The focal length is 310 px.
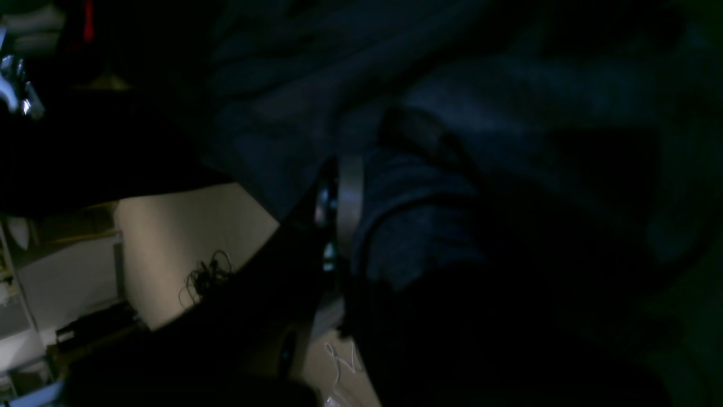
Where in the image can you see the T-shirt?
(418,225)

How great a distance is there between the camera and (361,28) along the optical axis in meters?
0.16

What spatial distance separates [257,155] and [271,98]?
46 millimetres

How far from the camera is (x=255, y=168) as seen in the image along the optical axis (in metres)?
0.24

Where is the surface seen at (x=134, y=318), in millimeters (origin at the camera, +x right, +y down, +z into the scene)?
(-2581, 1295, 3473)

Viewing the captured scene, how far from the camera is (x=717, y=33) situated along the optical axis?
95mm

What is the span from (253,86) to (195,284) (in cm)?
243.4

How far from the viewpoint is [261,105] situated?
8.86 inches

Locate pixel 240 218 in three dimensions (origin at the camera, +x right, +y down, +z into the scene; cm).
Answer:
(-66.2, 7.9, 167.9)

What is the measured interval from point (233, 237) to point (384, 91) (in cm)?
178.4

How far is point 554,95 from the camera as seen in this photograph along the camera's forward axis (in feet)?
0.40

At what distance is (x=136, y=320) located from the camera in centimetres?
347.5

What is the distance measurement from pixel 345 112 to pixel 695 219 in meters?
0.16

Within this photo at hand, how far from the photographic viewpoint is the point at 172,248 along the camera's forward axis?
2.38m

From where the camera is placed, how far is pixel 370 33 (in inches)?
6.37

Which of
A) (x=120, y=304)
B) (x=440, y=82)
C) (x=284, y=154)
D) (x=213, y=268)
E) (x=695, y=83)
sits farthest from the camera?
(x=120, y=304)

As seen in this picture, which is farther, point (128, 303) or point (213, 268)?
point (128, 303)

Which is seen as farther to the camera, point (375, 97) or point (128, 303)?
point (128, 303)
